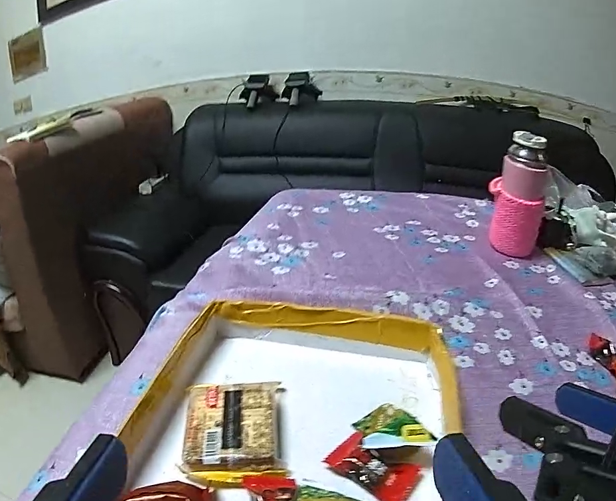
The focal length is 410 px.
Is it the small red wrapped candy at (271, 496) or the yellow-rimmed white tray at (449, 382) that's farther from the camera?
Answer: the yellow-rimmed white tray
Which has the lower depth value, the point at (447, 55) or the point at (83, 200)?
Answer: the point at (83, 200)
How far is the point at (567, 125) from where the picture was taken?
Answer: 4.6 ft
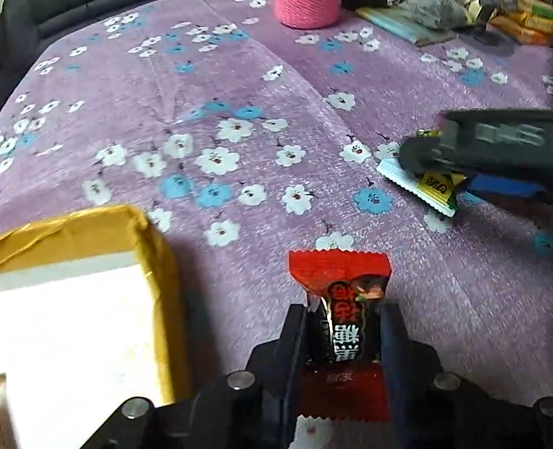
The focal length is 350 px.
Is it the point at (373, 386) or the yellow cardboard box at (148, 244) that's farther from the camera?
Answer: the yellow cardboard box at (148, 244)
Which has the lower depth value, the point at (309, 291) or the point at (485, 72)?
Answer: the point at (309, 291)
How far is the point at (525, 104) from where the picture was taken?
Answer: 0.8 ft
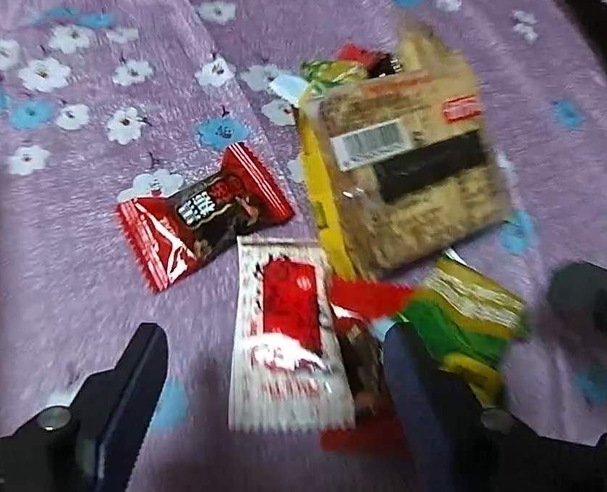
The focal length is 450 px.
How far is the point at (589, 6) from where the picture was taken?
Answer: 1.1 ft
